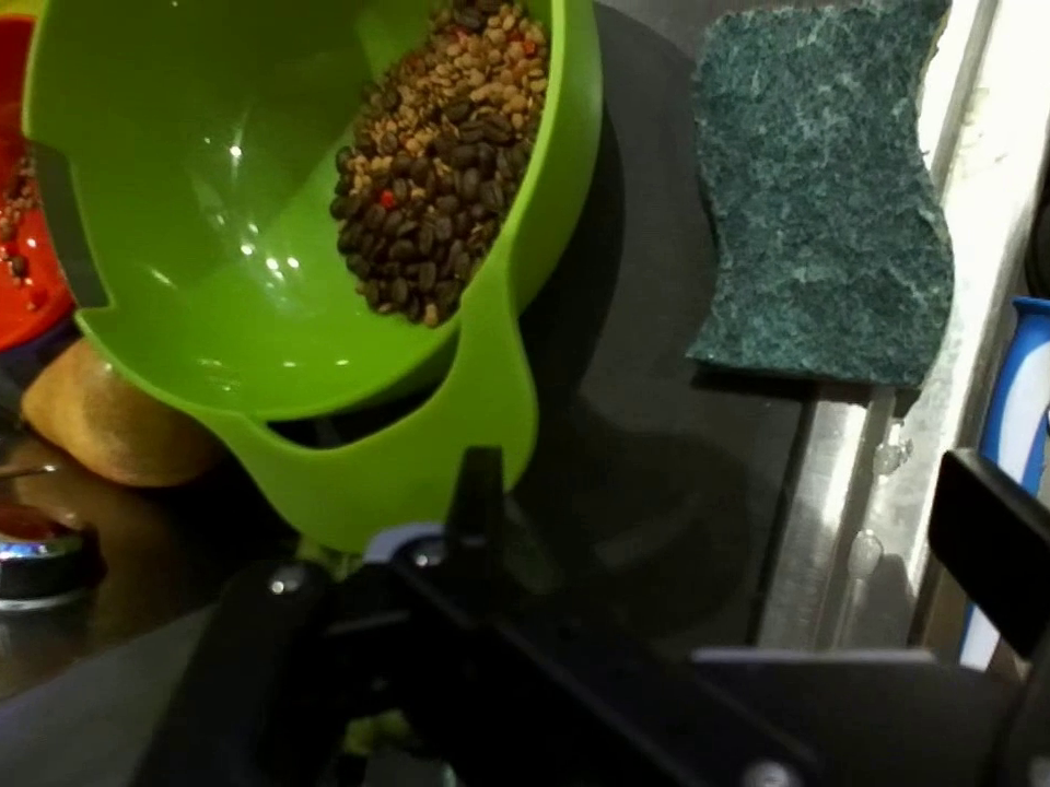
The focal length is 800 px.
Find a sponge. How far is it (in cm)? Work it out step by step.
Position in the image: (831, 293)
Edges: (704, 189), (935, 194)
Size in pixels = √((935 - 704)² + (194 - 189)²) = 231 px
Physical size ≈ 6.4 cm
Depth = focal length · physical size / size in pixels = 800 · 6.4 / 231 = 22.2 cm
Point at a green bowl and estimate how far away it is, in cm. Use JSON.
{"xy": [190, 102], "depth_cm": 28.5}
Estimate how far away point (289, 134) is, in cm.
30.5
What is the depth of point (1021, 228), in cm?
22.9
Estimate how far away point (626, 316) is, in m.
0.271
